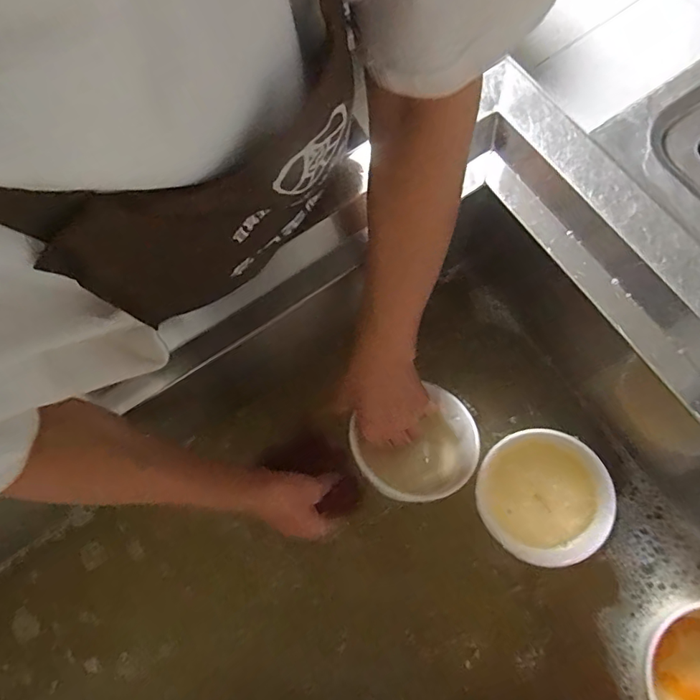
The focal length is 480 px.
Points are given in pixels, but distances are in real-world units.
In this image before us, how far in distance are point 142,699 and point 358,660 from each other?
8.29 inches

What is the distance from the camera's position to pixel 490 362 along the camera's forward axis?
1.684ft

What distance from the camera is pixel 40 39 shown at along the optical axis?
0.120 meters

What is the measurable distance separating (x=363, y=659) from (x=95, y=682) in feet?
0.863

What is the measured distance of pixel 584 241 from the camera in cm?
38.6

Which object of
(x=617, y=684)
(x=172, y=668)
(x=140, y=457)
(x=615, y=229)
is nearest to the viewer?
(x=140, y=457)

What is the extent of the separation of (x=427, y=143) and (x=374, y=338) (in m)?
0.159

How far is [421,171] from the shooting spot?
301 mm

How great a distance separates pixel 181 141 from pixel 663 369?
351mm

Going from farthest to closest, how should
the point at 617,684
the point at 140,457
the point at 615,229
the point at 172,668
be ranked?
1. the point at 172,668
2. the point at 617,684
3. the point at 615,229
4. the point at 140,457

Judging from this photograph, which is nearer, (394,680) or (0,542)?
(394,680)

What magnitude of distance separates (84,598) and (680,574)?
0.567 metres

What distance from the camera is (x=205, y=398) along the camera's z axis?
0.547 m

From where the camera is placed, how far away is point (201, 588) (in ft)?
1.590

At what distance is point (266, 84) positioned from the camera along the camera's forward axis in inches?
7.20

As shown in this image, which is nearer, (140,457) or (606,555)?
(140,457)

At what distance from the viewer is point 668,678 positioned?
1.404ft

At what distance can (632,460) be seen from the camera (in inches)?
17.79

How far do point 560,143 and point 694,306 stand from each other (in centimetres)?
17.0

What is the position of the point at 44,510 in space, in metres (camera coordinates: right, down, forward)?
(-0.328, 0.172, 0.514)

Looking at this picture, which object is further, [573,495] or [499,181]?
[573,495]

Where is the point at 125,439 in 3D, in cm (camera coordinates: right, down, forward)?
(-15.9, 6.3, 33.9)

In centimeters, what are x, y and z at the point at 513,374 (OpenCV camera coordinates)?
(17.1, 2.6, 50.3)
